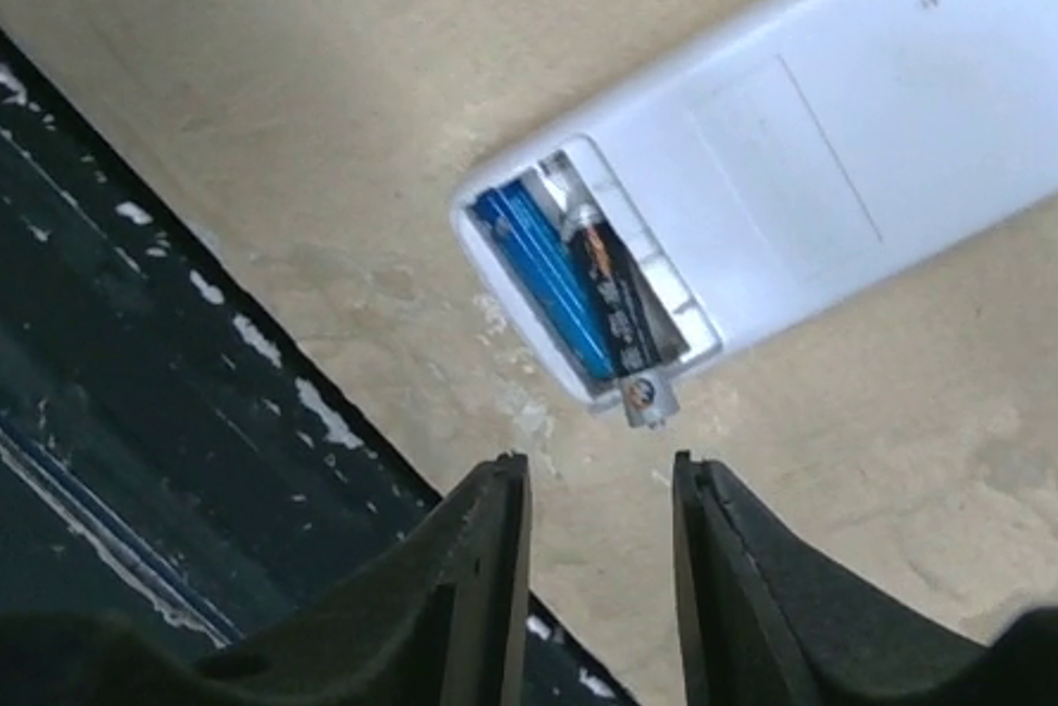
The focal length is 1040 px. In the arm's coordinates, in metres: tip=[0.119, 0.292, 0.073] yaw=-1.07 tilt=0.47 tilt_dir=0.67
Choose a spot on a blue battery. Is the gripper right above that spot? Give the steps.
Blue battery: at (509, 215)
Where the gripper would land: (624, 339)
Gap right in the image: about -0.022 m
Gap up in the image: about 0.021 m
Image right, in the arm's axes = (cos(yaw), sin(yaw)) = (cos(-1.07), sin(-1.07)) = (0.480, -0.877)
Image up, in the arm's axes = (-sin(yaw), cos(yaw)) = (0.877, 0.480)
Move = gap right * image right + gap up * image up = -0.022 * (0.480, -0.877) + 0.021 * (0.877, 0.480) = (0.008, 0.029) m
New position = tip + move = (0.119, 0.292) + (0.008, 0.029) = (0.127, 0.321) m
Length of the move = sqrt(0.008^2 + 0.029^2) = 0.030 m
Lined up (within 0.02 m)? 0.030 >= 0.02, so no
